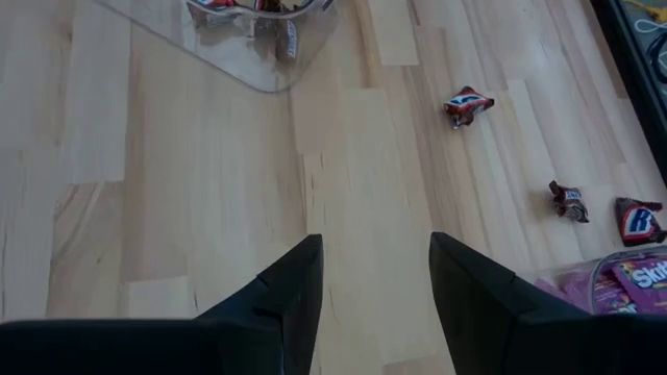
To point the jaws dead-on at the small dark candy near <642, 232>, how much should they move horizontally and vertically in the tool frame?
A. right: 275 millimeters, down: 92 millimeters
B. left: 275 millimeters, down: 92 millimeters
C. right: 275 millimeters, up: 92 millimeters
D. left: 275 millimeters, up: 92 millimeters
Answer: A. right: 275 millimeters, down: 92 millimeters
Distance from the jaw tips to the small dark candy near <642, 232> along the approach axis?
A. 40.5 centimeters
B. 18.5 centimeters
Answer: B. 18.5 centimeters
